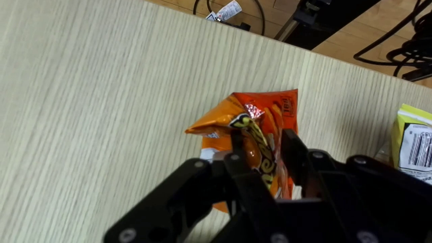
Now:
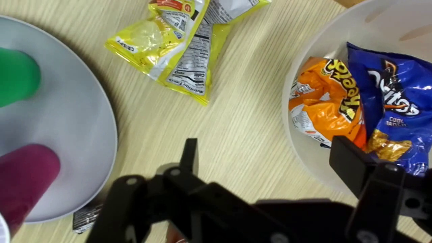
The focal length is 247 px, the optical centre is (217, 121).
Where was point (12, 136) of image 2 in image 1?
out of view
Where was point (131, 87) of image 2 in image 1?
out of view
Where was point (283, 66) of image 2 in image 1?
out of view
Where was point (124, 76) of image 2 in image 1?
out of view
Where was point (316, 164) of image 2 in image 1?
out of view
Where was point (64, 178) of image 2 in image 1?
out of view
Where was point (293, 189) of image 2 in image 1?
out of view
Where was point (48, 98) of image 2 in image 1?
out of view
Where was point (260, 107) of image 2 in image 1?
out of view
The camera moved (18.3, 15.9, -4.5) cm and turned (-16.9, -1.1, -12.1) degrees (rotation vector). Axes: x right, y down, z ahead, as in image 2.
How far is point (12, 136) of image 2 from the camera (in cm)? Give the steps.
Same point in image 1: out of view, so can't triangulate
Depth by eye ≈ 31.9 cm
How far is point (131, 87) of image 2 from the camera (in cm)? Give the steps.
Same point in image 1: out of view, so can't triangulate
Depth by eye ≈ 31.4 cm
